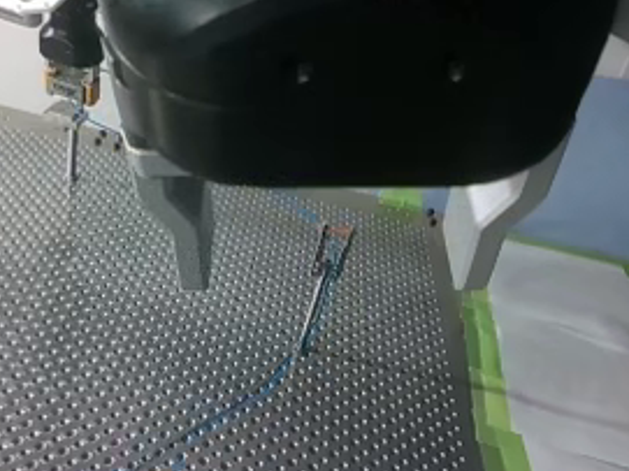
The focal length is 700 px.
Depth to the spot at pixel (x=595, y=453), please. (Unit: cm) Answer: 77.6 centimetres.
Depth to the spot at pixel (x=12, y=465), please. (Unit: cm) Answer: 57.4 centimetres.
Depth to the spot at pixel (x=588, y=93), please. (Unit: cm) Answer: 146.5 centimetres.
